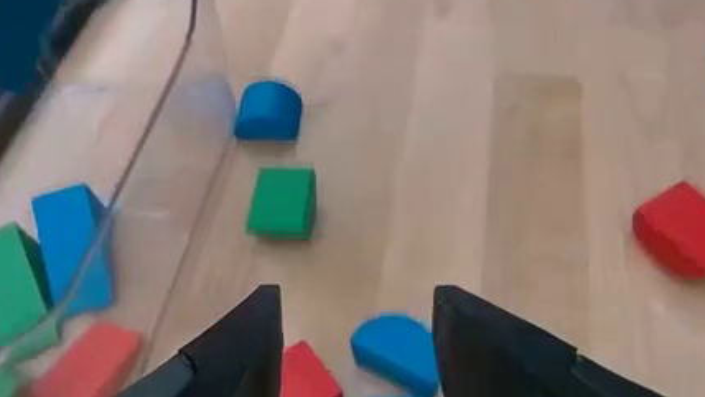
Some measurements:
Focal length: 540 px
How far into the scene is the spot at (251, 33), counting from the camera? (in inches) 14.6
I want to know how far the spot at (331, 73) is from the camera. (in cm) 34.3
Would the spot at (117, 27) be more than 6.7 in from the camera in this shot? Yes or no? yes
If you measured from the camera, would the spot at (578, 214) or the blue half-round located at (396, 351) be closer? blue half-round located at (396, 351)
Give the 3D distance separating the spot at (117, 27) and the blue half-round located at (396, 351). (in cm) 32.4
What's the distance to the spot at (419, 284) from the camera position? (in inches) 10.1
